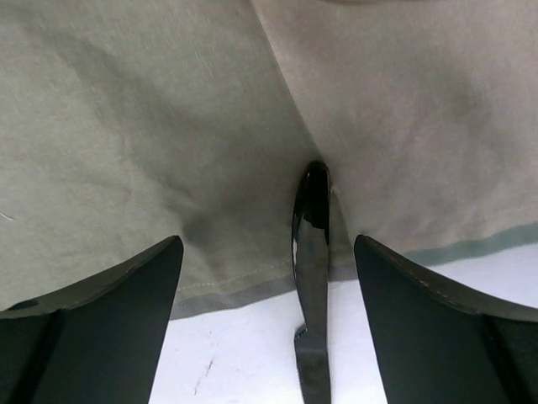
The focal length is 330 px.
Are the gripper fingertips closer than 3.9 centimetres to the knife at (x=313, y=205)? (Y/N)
Y
